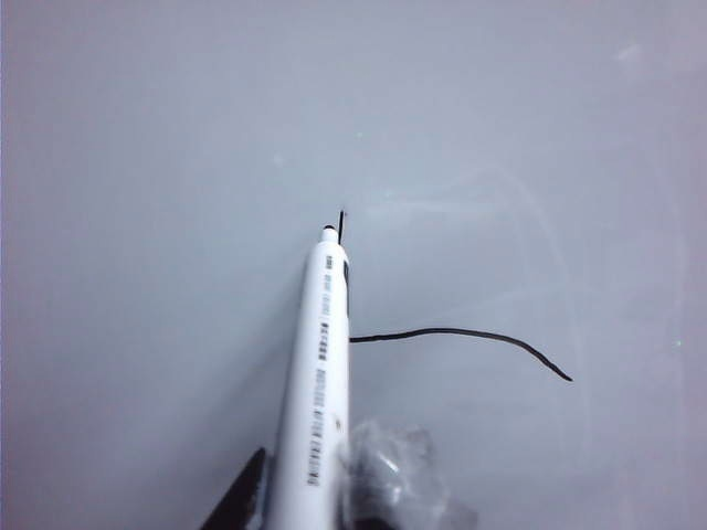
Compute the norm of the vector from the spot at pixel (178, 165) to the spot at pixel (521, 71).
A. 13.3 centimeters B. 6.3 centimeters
A.
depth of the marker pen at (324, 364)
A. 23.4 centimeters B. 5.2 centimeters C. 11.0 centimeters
C.
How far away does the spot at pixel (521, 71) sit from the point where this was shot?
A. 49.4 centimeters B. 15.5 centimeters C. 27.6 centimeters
B.
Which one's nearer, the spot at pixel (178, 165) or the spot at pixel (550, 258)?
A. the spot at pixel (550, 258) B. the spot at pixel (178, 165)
A.
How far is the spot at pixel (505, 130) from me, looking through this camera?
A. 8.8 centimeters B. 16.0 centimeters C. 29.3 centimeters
B.
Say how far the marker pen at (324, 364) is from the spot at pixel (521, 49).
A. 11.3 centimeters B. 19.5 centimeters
A.
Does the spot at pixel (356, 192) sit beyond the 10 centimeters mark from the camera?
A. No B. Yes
B.
